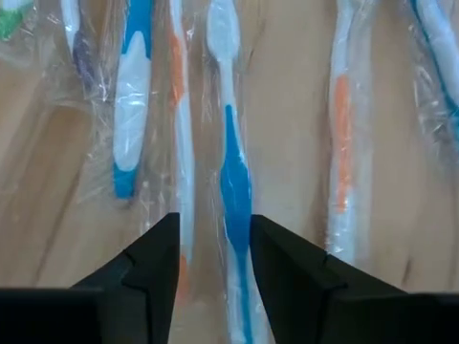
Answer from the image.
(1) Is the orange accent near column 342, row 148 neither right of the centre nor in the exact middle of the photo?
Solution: no
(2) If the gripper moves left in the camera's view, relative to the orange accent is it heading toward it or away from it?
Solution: away from it
